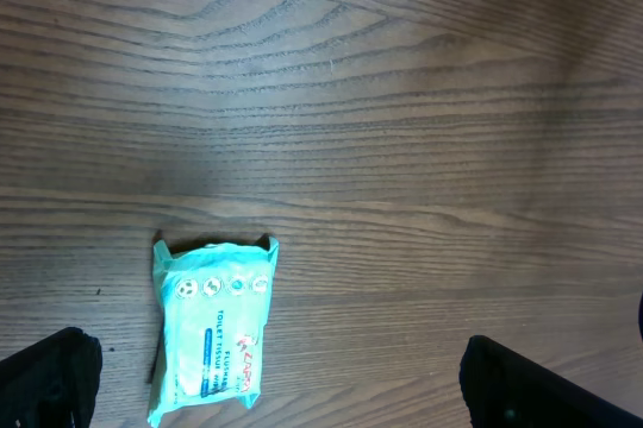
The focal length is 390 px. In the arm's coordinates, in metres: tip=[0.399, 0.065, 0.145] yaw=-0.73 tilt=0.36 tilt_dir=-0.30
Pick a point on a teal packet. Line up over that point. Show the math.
Teal packet: pixel (212, 279)
Going straight down, the gripper lands at: (193, 196)
Gap right in the picture: about 0.006 m
Gap up in the picture: about -0.047 m
Picture right, in the arm's axes = (cos(yaw), sin(yaw)) = (cos(-0.73), sin(-0.73)) = (0.745, -0.667)
Picture up, in the arm's axes = (-sin(yaw), cos(yaw)) = (0.667, 0.745)
Move = gap right * picture right + gap up * picture up = 0.006 * (0.745, -0.667) + (-0.047) * (0.667, 0.745) = (-0.027, -0.039) m
Target = tip + move = (0.399, 0.065) + (-0.027, -0.039) = (0.372, 0.026) m
Length of the move = sqrt((-0.027)^2 + (-0.039)^2) = 0.047 m
Lined up before the move (within 0.02 m)? 0.047 >= 0.02, so no
